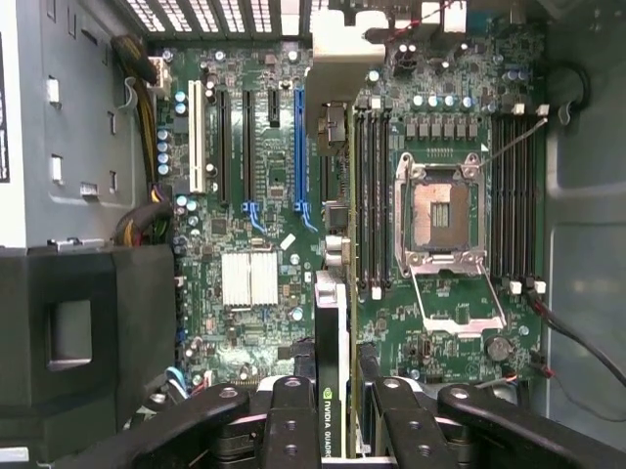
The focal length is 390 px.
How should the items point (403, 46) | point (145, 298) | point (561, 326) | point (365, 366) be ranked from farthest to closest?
point (403, 46), point (561, 326), point (145, 298), point (365, 366)

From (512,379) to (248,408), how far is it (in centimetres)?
28.7

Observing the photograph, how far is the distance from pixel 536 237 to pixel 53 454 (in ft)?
1.173

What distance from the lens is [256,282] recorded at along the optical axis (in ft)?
1.020

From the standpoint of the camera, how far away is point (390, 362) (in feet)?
1.056

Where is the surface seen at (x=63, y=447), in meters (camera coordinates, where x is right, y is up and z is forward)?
(-0.120, -0.101, 0.183)

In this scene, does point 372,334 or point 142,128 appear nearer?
point 142,128

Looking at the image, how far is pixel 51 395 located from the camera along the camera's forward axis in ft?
0.573

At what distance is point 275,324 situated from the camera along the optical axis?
0.317 metres

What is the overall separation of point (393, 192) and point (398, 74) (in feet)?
0.316

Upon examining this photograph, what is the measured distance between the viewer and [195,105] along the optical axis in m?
0.297

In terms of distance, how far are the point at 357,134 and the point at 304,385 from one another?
9.45 inches

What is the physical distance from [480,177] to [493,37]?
0.116m

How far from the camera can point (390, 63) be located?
0.312m

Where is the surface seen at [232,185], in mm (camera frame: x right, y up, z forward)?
(-64, 44, 311)

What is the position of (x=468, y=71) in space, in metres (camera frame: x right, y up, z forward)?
(0.129, 0.139, 0.316)

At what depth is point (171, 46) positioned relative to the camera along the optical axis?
1.000ft

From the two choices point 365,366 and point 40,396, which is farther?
point 40,396

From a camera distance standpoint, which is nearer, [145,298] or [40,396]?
[40,396]

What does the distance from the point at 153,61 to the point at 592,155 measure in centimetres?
32.8

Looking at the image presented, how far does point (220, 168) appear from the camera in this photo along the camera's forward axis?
30.7 cm

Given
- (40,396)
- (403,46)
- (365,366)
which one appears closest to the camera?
(365,366)

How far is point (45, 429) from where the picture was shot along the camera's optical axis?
17.6 centimetres
